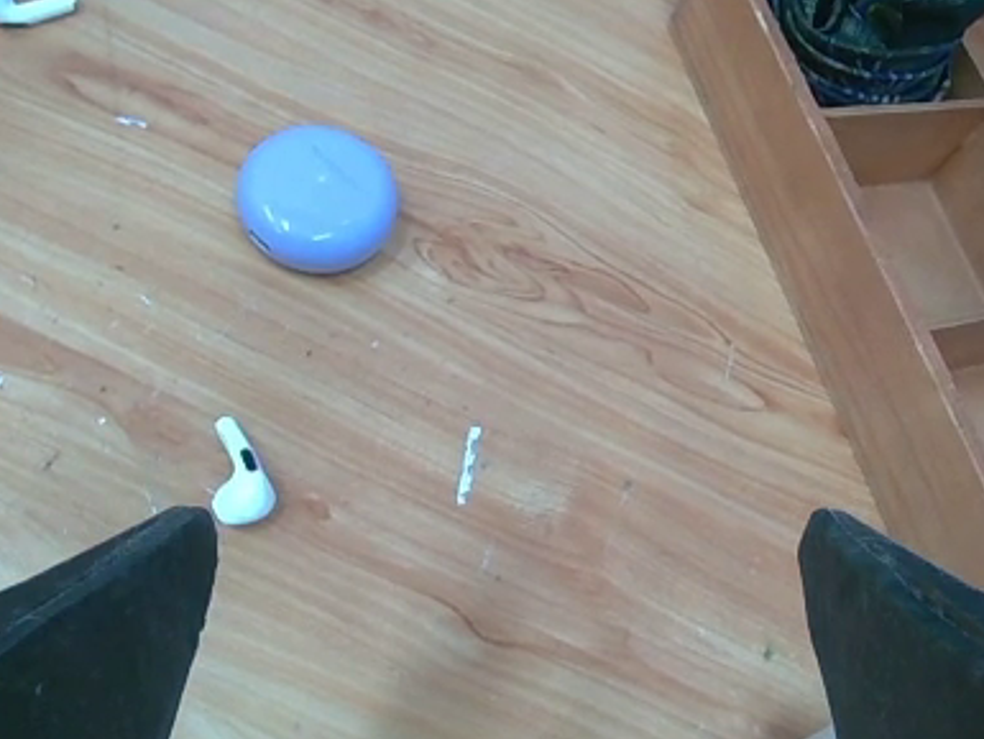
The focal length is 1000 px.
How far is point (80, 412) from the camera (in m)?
0.28
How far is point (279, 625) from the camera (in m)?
0.27
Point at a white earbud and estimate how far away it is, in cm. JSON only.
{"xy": [244, 499], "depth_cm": 26.7}
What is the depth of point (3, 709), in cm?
9.3
